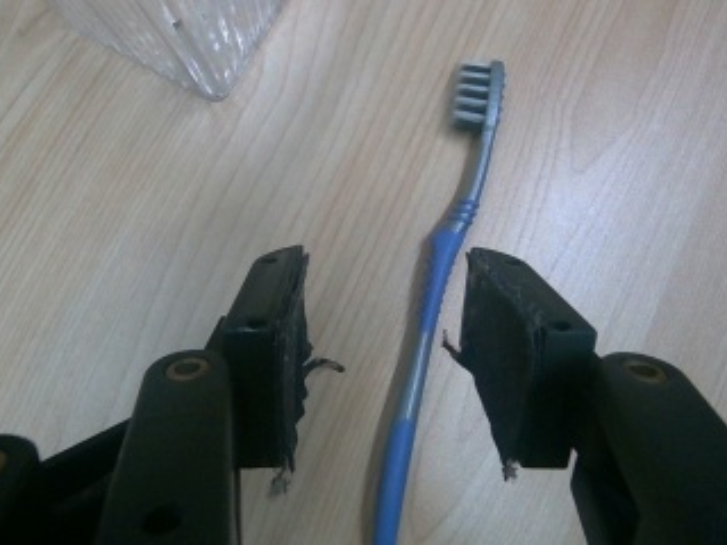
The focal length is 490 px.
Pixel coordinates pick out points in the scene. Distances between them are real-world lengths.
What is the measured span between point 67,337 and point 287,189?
99mm

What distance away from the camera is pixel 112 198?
185 mm

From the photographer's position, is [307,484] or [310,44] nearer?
[307,484]

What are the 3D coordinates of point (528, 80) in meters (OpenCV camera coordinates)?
(0.064, -0.075, 0.196)

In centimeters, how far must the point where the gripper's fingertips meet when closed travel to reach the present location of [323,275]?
7.2

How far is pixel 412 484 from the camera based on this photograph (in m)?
0.174

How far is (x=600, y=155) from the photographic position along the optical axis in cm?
19.2

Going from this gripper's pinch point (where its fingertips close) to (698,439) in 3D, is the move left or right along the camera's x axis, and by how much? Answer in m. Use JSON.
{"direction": "right", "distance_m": 0.035}

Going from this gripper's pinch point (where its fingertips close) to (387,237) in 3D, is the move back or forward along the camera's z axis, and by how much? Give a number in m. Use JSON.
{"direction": "forward", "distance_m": 0.072}

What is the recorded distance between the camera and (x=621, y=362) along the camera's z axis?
0.242 feet

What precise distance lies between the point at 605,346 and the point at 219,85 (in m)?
0.171

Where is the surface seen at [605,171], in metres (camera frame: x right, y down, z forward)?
(0.092, -0.039, 0.191)

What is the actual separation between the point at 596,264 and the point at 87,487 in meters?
0.177

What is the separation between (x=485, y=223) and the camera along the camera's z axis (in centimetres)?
18.8

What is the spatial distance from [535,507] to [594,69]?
0.167 m

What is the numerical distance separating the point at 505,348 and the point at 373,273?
0.329 feet

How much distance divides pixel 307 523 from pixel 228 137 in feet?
0.478

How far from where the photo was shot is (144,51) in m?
0.172

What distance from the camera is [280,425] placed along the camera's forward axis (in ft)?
0.256

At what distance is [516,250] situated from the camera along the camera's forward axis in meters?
0.186

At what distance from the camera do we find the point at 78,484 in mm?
63

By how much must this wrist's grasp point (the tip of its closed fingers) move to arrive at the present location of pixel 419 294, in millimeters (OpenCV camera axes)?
(16, 0, 70)

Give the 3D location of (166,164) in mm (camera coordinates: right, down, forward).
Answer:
(-76, -42, 188)
